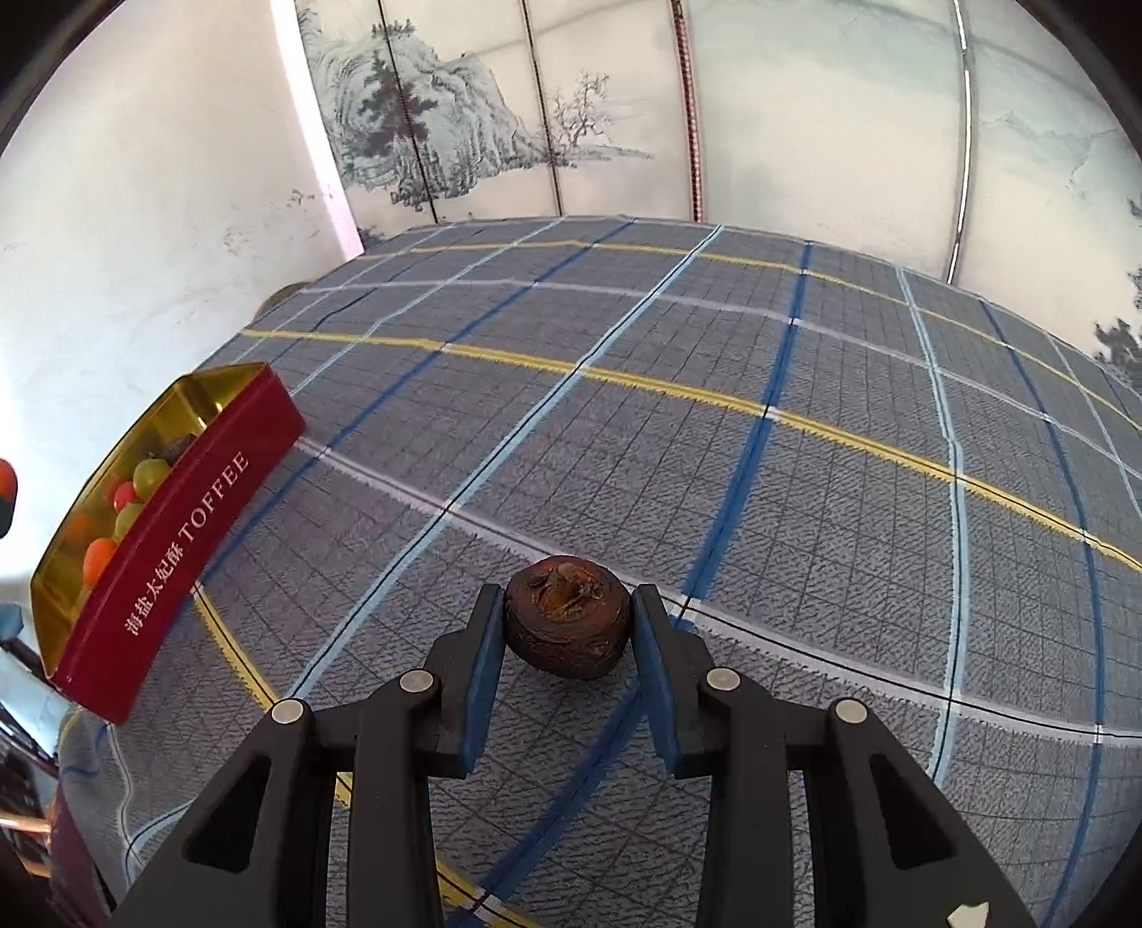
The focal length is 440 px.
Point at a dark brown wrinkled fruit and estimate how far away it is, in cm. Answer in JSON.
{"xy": [569, 610], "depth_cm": 10.8}
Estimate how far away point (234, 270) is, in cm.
113.9
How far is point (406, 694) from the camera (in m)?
0.073
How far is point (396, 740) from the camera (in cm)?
6.1
